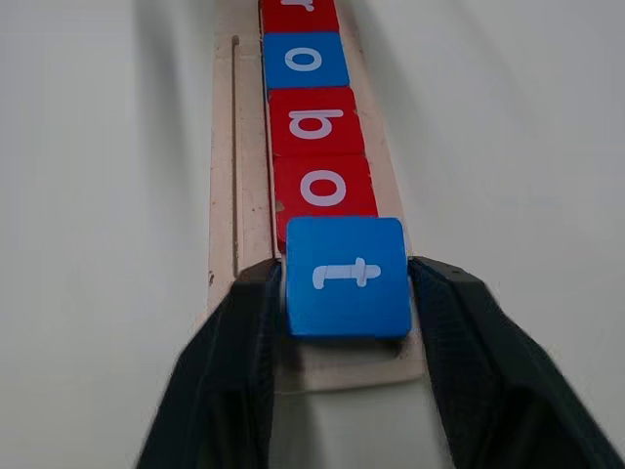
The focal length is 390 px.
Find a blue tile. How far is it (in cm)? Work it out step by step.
Position in the image: (356, 297)
Endpoints: (287, 277), (406, 277)
Size in pixels = 406 - 287 = 119 px
Actual size ≈ 3.0 cm
Distance = focal length × actual size / size in pixels = 390 × 3.0 / 119 = 9.8 cm
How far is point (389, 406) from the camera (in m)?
0.100
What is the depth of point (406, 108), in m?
0.153
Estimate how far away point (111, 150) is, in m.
0.138
